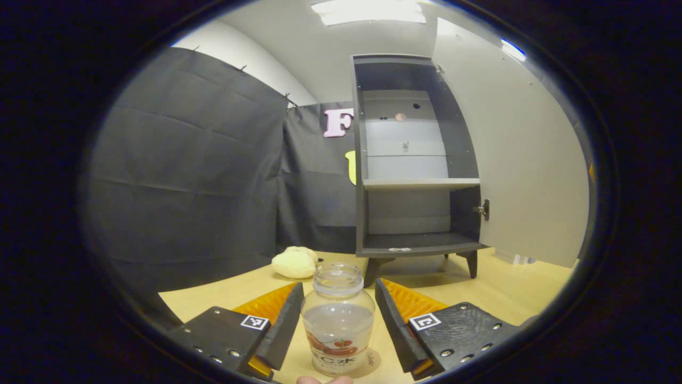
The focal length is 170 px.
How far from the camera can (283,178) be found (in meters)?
0.66

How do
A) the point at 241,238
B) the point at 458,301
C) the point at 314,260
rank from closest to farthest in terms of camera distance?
the point at 458,301
the point at 314,260
the point at 241,238

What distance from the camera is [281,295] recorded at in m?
0.10

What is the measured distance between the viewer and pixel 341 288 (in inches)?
3.41

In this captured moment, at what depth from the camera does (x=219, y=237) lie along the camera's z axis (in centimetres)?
43.0

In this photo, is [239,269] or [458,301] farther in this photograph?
[239,269]

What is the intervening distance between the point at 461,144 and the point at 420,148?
12.8cm

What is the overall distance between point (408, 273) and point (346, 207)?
0.35m

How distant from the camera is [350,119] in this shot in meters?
0.74

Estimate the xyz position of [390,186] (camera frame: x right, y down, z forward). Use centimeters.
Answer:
(8.5, -1.5, 27.5)

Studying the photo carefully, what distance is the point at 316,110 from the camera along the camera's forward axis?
77.8cm

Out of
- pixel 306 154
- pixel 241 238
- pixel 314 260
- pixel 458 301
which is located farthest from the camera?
pixel 306 154

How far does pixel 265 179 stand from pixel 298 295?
1.909ft

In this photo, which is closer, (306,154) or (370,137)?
(370,137)

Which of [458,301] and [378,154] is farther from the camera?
[378,154]

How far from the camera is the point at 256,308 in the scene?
3.12 inches

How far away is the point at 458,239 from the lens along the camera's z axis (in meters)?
0.27

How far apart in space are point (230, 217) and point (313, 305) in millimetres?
513

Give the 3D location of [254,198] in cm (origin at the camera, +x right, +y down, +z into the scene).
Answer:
(-30.9, 1.4, 56.3)

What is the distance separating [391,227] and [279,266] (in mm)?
270

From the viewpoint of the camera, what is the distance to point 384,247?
278 mm

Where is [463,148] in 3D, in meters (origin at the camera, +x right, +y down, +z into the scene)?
(0.253, -0.108, 0.270)

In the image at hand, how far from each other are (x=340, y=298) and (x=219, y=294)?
0.817 feet
